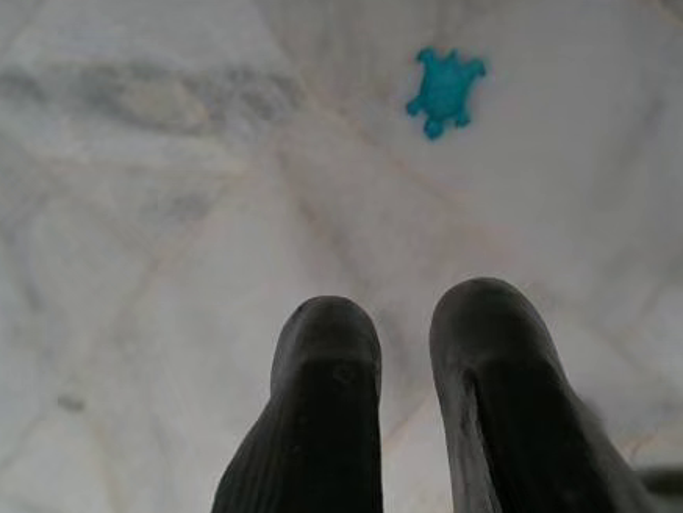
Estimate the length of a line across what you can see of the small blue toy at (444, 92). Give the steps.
True span ≈ 9.1 cm
Opposite edges: (435, 139), (454, 50)
Span in pixels = √((454 - 435)² + (139 - 50)²) = 91 px
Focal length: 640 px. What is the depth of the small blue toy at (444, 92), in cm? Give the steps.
Distance from the camera = focal length × true span / span in pixels = 640 × 9.1 / 91 = 64.0 cm
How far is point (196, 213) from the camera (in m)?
0.688
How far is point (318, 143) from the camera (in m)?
0.673
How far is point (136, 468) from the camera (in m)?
0.687
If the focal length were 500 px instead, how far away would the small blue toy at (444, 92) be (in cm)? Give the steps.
Distance from the camera = focal length × true span / span in pixels = 500 × 9.1 / 91 = 50.0 cm
